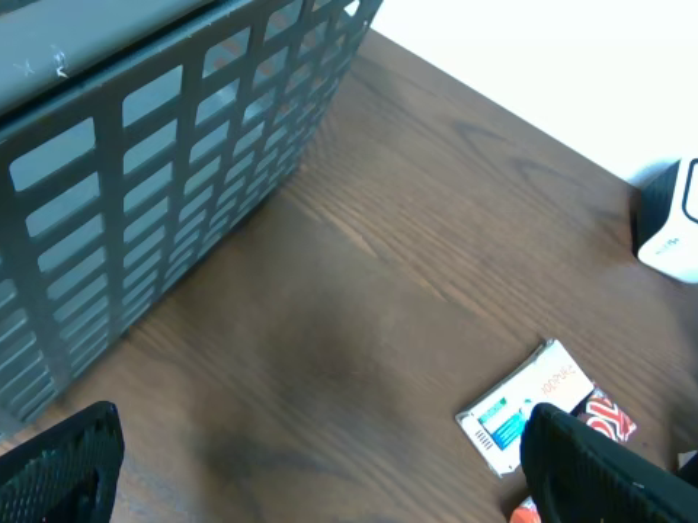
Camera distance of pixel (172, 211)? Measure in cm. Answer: 23
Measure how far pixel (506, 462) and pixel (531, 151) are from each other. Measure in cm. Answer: 41
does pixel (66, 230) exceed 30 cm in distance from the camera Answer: No
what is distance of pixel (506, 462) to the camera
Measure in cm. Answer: 35
